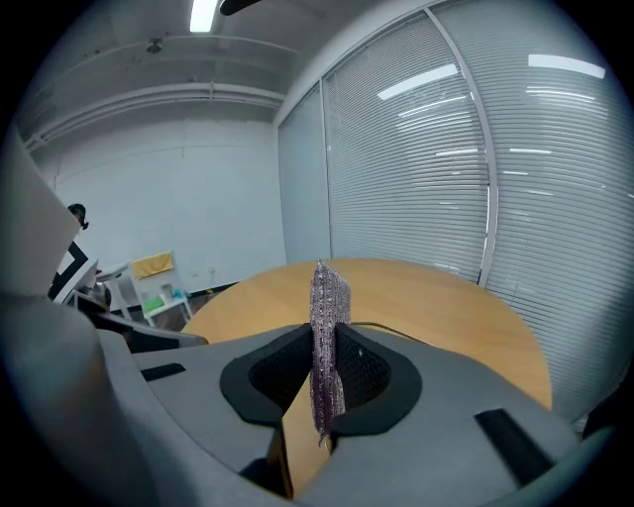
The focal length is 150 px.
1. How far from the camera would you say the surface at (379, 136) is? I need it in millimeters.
719 mm.
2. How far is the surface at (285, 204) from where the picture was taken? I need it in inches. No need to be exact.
76 in.
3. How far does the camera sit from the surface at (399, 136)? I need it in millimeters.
628 mm.
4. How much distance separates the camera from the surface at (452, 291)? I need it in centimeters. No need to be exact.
43 cm.
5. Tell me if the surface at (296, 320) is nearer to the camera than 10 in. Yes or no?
No.
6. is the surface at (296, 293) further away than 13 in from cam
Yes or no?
Yes.
